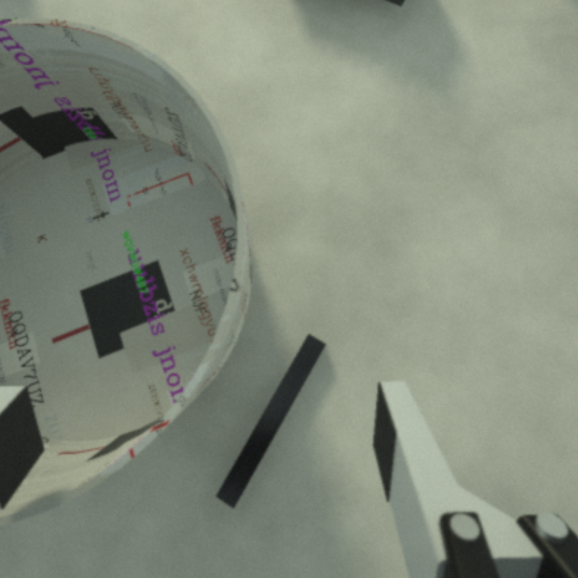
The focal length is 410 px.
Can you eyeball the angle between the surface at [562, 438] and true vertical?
90°
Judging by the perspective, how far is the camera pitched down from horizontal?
81°
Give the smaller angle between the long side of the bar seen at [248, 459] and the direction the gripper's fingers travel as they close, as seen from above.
59°
